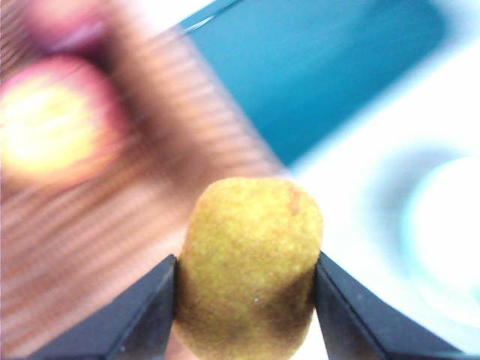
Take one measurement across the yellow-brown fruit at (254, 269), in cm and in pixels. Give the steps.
Real span ≈ 4.4 cm
Edge pixels: (179, 263), (314, 275)
Apparent span = √((314 − 179)² + (275 − 263)²) = 136 px
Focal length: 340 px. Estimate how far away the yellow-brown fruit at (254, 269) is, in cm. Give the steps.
Distance = focal length × real span ÷ apparent span = 340 × 4.4 ÷ 136 = 11.0 cm
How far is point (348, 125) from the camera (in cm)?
29.2
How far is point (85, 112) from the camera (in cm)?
19.9
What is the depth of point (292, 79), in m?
0.291
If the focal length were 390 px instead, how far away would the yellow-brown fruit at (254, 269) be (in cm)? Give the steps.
Distance = focal length × real span ÷ apparent span = 390 × 4.4 ÷ 136 = 12.6 cm
